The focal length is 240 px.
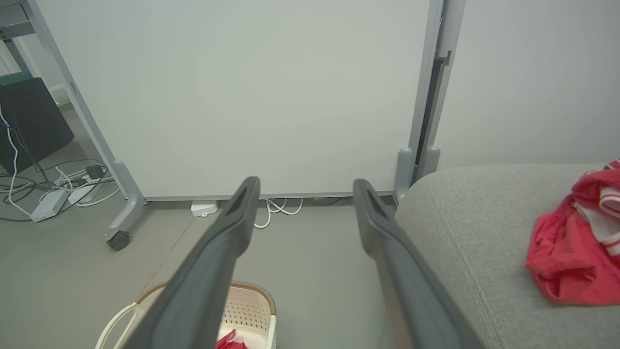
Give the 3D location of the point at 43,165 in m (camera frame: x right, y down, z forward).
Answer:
(-1.760, -0.051, 1.480)

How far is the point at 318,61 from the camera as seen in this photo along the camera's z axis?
0.592m

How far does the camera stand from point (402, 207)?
0.465 m

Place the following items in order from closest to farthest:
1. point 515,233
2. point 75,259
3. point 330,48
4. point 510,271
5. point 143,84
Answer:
point 510,271, point 515,233, point 330,48, point 143,84, point 75,259

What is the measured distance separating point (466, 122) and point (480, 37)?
216 mm

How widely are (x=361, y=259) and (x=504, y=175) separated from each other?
42.9 cm

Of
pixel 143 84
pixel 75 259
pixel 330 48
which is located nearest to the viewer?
pixel 330 48

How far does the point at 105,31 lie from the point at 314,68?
54.4 centimetres

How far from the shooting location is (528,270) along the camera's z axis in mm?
233

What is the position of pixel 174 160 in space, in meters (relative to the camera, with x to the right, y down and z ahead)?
(-0.448, -0.042, 0.786)

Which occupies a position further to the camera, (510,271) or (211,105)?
(211,105)

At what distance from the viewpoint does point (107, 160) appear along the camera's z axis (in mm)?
802

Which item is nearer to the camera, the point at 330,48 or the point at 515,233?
the point at 515,233

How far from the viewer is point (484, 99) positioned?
24.13 inches

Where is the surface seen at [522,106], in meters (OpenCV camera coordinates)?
(0.575, -0.177, 0.614)

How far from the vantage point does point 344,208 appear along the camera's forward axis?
86.9 centimetres

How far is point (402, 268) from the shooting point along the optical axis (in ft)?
0.215

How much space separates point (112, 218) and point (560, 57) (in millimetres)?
1521

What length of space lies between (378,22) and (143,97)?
66.4 cm

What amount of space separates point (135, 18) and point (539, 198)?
0.885 m

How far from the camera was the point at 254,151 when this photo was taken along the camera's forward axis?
750mm

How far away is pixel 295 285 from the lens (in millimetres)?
634

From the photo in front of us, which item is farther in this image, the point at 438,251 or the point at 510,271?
the point at 438,251
